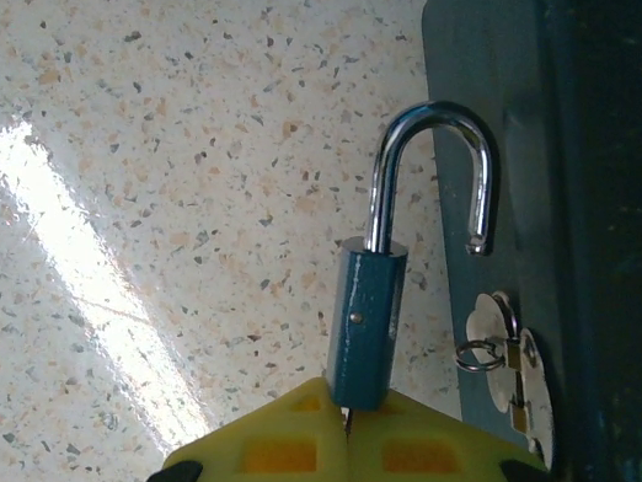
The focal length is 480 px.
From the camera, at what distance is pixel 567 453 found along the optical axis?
62mm

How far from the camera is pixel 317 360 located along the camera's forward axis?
0.442 ft

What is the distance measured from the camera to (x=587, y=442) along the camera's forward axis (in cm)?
5.8

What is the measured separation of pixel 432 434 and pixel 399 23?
0.331ft

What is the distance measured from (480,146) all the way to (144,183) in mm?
92

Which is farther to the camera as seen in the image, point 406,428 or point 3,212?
point 3,212

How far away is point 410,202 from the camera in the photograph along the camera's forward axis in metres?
0.129

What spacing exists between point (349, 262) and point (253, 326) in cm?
6.9

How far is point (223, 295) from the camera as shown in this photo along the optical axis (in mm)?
133

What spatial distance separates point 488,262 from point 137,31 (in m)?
0.105

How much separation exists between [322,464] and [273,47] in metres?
0.102

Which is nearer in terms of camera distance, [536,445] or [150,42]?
[536,445]

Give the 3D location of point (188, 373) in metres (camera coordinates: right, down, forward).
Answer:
(-0.037, 0.037, 0.136)

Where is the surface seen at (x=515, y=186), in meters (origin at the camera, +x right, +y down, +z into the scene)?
(0.028, -0.008, 0.068)

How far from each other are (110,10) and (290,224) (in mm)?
73

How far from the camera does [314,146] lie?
0.420 feet

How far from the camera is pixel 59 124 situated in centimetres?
12.9

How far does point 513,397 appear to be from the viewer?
78 millimetres

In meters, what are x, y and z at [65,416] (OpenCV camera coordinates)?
(-0.071, 0.049, 0.138)

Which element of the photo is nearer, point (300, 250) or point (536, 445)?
point (536, 445)

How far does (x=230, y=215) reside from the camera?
13.1 cm
